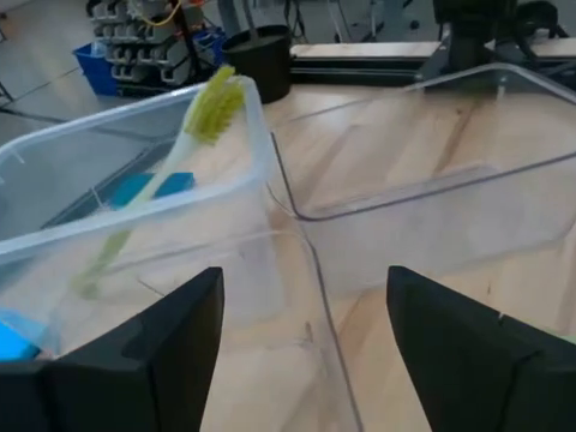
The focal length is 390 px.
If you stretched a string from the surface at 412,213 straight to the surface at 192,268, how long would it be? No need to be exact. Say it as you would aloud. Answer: sixteen centimetres
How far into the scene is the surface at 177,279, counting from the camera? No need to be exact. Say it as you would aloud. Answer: twenty-seven centimetres
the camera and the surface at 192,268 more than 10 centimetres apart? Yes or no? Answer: yes
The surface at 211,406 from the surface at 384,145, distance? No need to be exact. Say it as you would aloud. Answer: thirty-six centimetres
